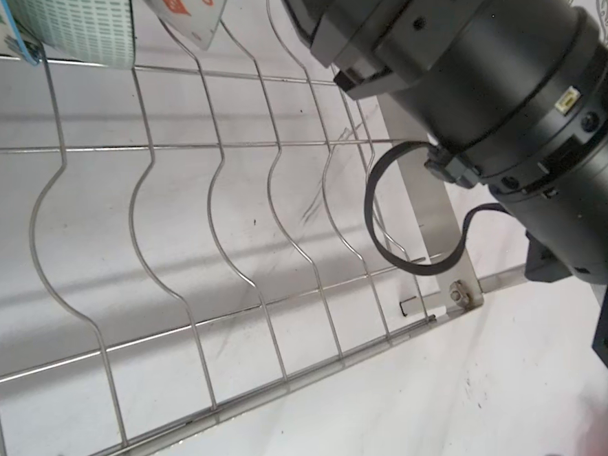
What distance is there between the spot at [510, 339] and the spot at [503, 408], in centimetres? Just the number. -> 6.0
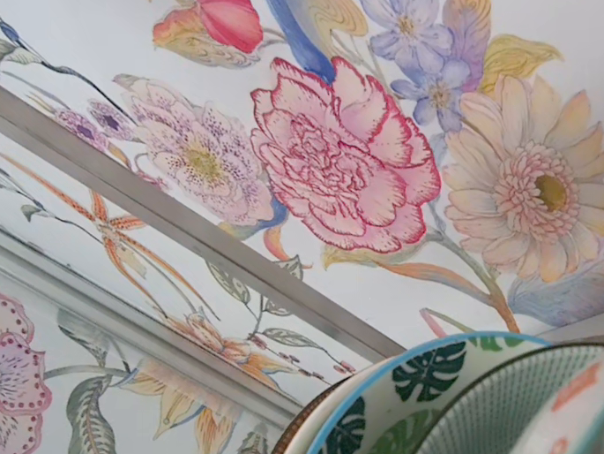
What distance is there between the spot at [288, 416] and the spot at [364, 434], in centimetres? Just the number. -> 63.3
